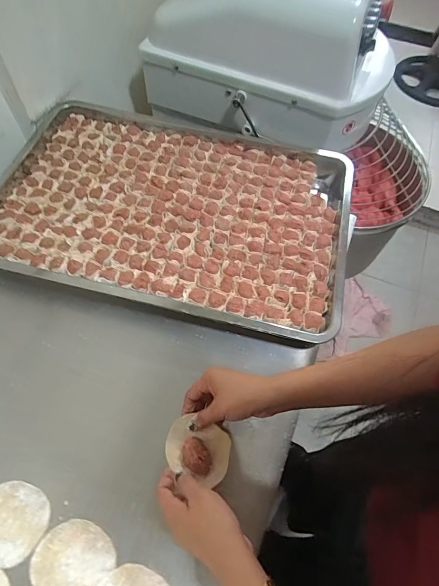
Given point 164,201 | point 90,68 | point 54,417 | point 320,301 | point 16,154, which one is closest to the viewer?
point 54,417

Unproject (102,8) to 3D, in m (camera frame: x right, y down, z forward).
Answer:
(-0.234, -0.572, 0.709)

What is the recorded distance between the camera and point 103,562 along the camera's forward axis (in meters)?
0.402

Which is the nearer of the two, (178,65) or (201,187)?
(201,187)

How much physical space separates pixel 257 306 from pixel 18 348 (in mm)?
350

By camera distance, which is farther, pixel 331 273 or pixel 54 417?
pixel 331 273

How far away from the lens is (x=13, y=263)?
524mm

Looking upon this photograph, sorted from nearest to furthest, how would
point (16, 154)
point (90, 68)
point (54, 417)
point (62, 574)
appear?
point (62, 574), point (54, 417), point (16, 154), point (90, 68)

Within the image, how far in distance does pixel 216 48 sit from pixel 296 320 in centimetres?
62.8

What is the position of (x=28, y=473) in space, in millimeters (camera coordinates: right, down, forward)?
(-229, 217, 440)

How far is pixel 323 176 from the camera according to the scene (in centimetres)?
67.1

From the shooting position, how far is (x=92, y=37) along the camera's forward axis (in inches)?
29.98

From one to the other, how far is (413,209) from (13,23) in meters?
0.980

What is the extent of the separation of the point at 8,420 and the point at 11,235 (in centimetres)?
27.7

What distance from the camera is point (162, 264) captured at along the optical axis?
556 mm

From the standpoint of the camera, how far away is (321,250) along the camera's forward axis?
0.574 meters

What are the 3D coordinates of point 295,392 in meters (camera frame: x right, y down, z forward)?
(0.084, 0.108, 0.393)

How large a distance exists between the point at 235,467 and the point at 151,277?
28.4 cm

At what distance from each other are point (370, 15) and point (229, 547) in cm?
91.3

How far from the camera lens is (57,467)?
1.459 ft

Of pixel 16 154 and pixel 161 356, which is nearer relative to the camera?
pixel 161 356

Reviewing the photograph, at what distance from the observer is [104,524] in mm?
419

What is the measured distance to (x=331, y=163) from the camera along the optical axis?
0.656 m
